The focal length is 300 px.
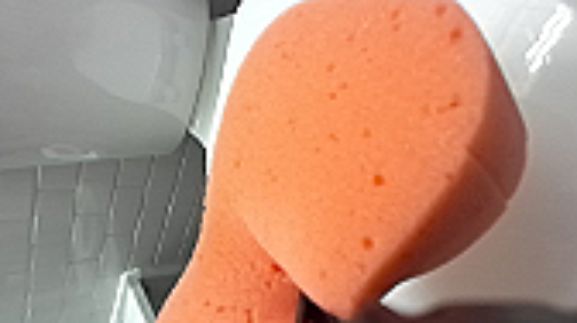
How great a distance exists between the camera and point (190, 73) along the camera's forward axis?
53.0 cm

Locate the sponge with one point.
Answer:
(369, 156)

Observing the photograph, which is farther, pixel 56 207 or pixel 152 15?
pixel 56 207

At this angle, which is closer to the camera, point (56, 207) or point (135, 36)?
point (135, 36)

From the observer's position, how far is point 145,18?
1.551 feet

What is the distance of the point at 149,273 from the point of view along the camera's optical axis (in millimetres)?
951

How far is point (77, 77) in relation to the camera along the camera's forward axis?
1.453 feet

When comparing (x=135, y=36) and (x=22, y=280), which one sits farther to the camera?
(x=22, y=280)

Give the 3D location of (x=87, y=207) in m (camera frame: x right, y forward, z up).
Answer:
(-0.484, 0.750, -0.110)

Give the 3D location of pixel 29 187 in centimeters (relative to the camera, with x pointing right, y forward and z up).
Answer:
(-55.1, 65.3, -5.1)

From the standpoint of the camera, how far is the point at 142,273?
36.90 inches

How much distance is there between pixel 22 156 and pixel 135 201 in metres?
0.378

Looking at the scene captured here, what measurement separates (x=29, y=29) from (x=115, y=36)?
102 millimetres

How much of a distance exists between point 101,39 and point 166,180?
0.458m

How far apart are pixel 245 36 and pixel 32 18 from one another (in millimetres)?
283

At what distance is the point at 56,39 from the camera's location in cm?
41.4

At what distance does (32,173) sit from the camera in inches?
25.33

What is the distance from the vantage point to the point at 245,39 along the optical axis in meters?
0.391
